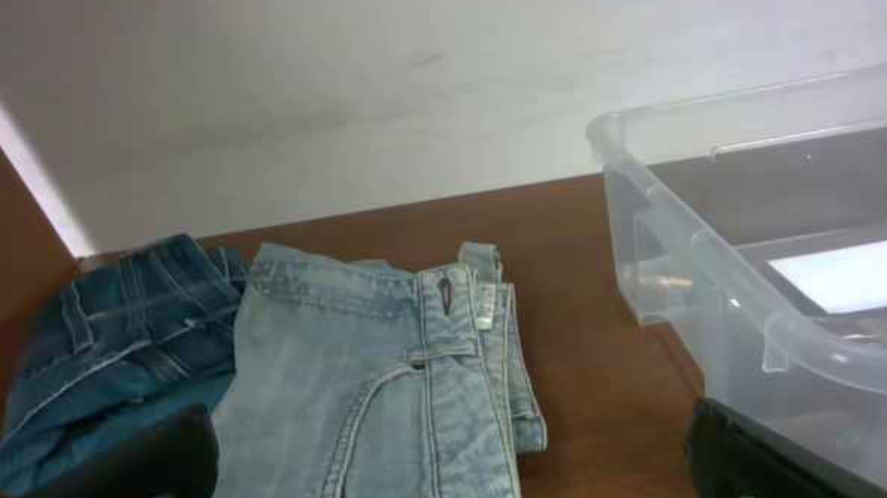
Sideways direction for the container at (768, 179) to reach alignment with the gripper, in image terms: left.
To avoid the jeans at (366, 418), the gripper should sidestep right.
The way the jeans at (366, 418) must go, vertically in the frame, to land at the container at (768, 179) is up.
